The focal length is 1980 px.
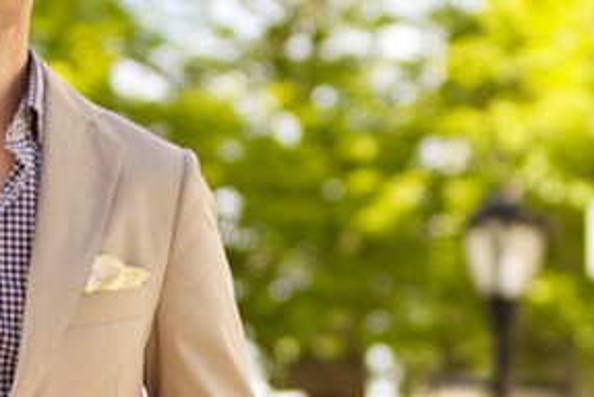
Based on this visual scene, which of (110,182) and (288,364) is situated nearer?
(110,182)

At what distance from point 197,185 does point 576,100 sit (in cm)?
1672

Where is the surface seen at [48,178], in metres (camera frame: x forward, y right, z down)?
(2.61, -0.33, -0.03)

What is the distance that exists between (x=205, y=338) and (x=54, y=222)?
270mm

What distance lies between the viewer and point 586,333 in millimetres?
22458

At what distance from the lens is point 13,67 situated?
2.69 meters

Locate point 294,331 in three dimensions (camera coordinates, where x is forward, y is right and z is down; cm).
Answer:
(2111, -2, 142)

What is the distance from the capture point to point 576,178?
2044cm

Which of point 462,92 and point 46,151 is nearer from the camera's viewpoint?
point 46,151

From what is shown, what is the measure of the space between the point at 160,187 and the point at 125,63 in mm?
18540

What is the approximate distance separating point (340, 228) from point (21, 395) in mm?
19244

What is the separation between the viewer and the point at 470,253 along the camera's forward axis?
13694 millimetres

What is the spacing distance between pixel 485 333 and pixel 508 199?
8501 millimetres

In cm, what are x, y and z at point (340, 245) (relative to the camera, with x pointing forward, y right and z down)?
(2197, 48, 51)

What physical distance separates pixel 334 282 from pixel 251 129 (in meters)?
1.90

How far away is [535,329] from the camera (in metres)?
23.3

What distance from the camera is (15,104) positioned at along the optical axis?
2720 mm

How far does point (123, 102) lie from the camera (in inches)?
790

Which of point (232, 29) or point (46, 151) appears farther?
point (232, 29)

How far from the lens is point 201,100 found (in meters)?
20.6

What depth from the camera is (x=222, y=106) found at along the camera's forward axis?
814 inches
